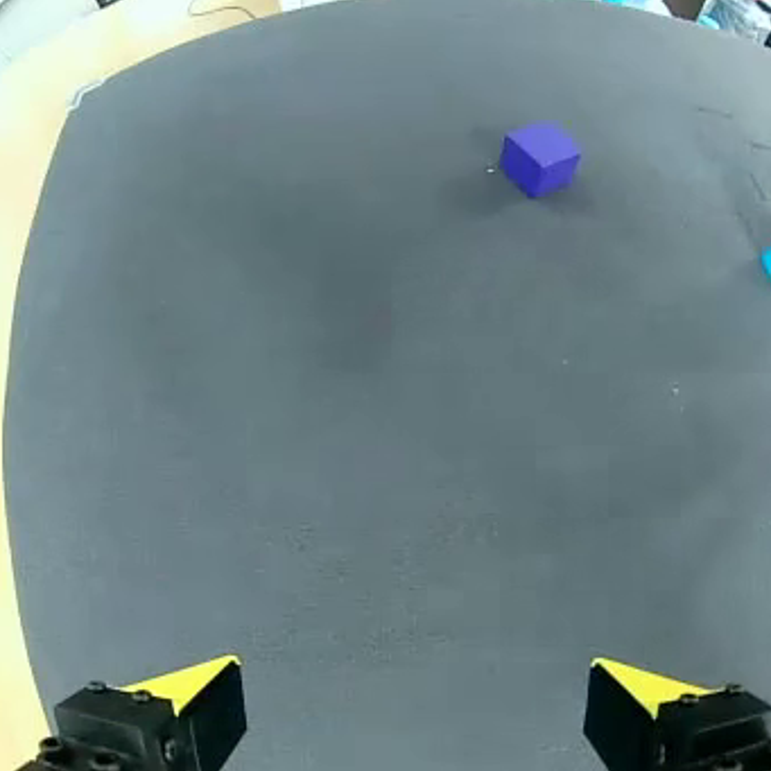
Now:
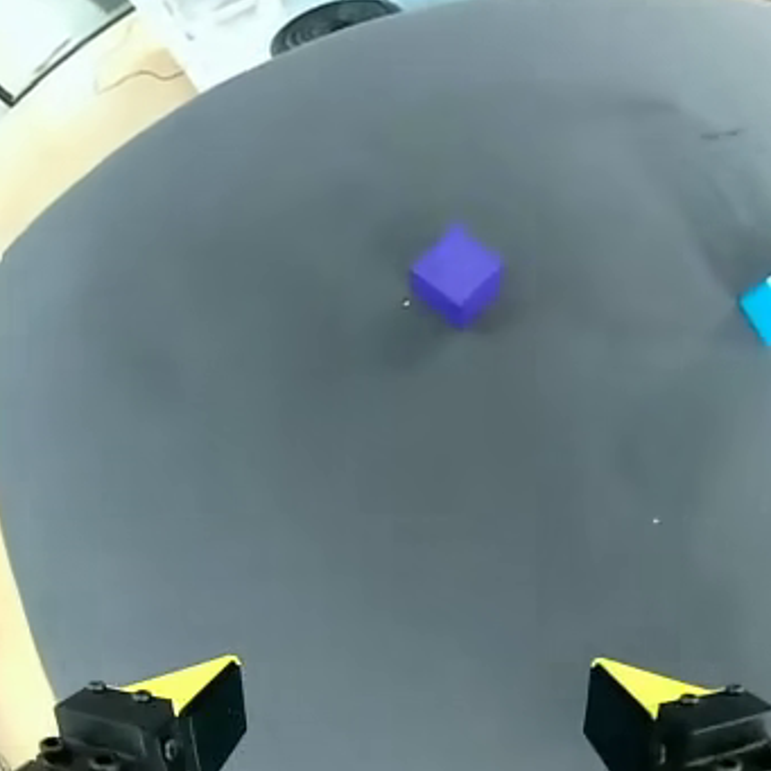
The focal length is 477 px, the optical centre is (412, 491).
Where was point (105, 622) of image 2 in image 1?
[94, 389]
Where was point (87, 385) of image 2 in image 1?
[164, 176]
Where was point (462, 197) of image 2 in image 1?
[550, 118]
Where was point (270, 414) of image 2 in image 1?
[345, 218]
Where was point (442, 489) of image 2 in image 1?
[490, 307]
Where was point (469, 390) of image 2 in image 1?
[530, 240]
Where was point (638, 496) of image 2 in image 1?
[662, 365]
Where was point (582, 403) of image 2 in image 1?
[623, 278]
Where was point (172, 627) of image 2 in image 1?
[171, 394]
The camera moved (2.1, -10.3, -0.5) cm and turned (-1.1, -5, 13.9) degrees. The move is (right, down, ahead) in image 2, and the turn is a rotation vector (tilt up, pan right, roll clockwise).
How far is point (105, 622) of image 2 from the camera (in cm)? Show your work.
Same point in image 1: (94, 389)
Lens distortion: too large to triangulate
Depth by eye ~ 24.6 cm
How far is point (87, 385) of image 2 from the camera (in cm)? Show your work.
Same point in image 1: (164, 176)
Lens distortion: too large to triangulate
Depth by eye ~ 25.1 cm
